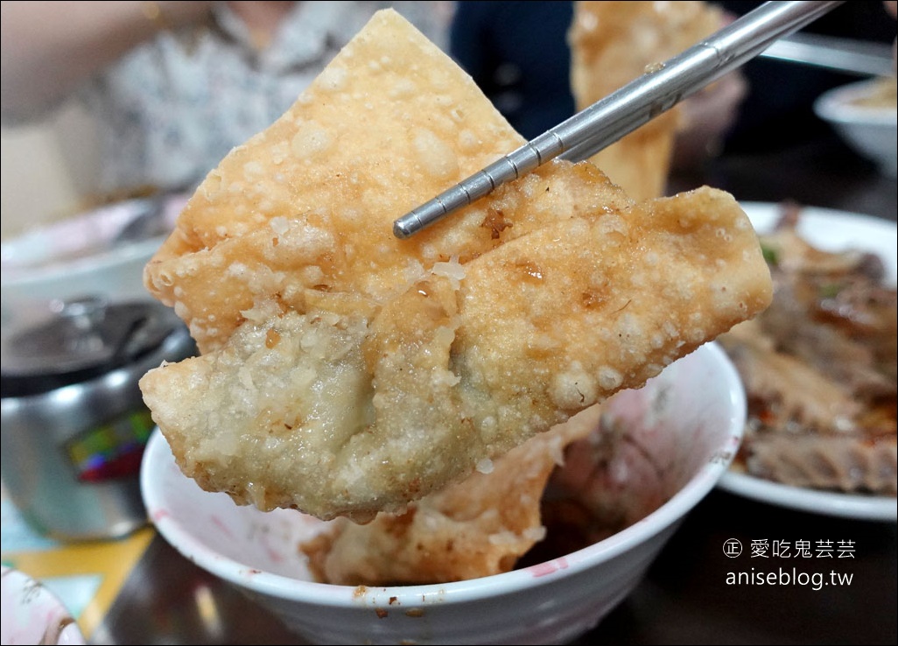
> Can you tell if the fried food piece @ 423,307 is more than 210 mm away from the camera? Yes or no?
no
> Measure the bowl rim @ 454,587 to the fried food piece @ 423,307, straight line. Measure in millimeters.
52 mm
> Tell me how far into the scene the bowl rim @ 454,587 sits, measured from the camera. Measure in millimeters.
153 mm
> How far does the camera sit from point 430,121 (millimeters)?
165 mm
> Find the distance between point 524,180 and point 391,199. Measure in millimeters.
25 mm
